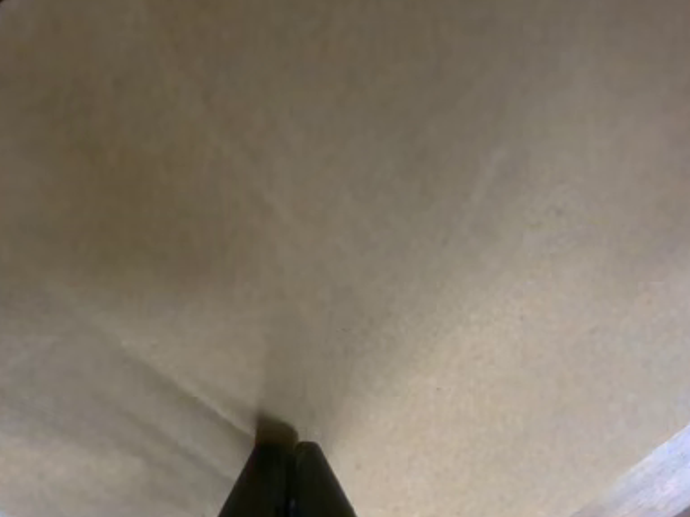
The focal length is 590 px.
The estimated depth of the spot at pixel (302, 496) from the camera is 0.073 metres.
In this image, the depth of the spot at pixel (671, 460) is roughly 0.315 metres.
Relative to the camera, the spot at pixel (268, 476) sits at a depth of 0.077 metres.
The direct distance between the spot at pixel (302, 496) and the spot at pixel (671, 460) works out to 0.307 metres.
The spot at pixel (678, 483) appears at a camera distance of 0.326 metres.
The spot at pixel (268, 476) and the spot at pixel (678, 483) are 0.325 metres apart.
